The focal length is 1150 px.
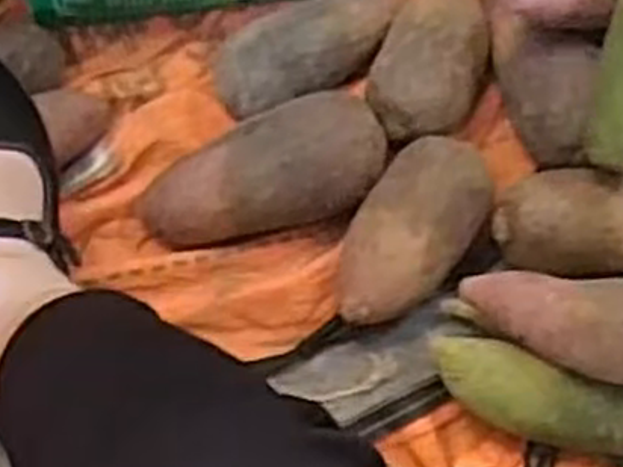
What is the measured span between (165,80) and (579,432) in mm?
381

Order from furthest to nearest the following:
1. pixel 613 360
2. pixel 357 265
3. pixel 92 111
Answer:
pixel 92 111, pixel 357 265, pixel 613 360

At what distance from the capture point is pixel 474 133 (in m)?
0.82

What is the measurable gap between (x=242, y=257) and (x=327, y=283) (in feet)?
0.20

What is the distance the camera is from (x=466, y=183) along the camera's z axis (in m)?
0.74

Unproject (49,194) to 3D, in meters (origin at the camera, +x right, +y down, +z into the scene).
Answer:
(-0.165, -0.025, 0.721)

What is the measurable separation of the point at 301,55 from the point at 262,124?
0.279 ft

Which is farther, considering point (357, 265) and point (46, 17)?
point (46, 17)

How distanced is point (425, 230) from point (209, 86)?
0.676 ft

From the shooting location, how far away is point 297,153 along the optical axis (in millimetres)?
746

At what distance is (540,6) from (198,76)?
25.3 centimetres

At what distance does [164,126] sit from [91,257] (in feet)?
0.35

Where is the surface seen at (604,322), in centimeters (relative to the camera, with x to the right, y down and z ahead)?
(16.8, 5.1, 65.9)

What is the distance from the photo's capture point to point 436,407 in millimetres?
732

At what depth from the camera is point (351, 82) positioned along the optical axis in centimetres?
83.9

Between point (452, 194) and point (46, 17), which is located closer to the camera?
point (452, 194)

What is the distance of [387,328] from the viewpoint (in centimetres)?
77.3

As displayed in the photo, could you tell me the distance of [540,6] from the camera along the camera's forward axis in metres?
0.75

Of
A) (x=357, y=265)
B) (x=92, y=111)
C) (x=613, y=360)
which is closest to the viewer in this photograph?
(x=613, y=360)

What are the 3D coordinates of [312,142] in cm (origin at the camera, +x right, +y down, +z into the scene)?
(0.0, -5.9, 74.8)

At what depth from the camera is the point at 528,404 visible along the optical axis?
706 mm

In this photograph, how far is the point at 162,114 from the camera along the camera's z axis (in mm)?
813

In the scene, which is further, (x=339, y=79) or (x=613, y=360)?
(x=339, y=79)
